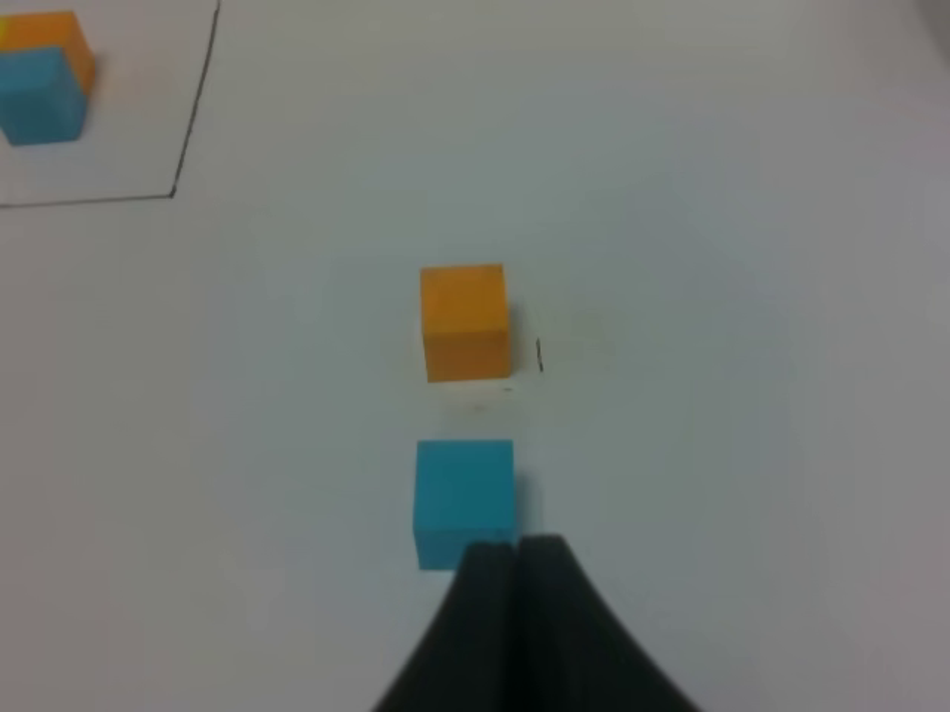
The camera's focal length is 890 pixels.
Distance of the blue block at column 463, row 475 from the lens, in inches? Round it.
I'd say 14 in.
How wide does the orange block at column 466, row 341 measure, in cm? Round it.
Just about 4 cm.
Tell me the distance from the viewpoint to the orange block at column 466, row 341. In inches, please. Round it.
The camera is 16 in from the orange block at column 466, row 341.
